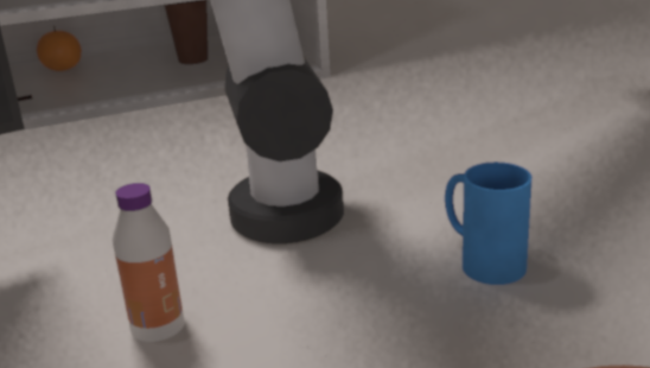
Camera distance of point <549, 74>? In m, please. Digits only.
1.367

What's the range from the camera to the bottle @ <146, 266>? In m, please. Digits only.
0.730

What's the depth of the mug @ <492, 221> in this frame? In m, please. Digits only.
0.779

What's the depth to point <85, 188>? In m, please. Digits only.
1.070

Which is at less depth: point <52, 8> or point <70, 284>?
point <70, 284>

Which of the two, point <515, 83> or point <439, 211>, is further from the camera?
point <515, 83>

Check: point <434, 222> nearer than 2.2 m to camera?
yes

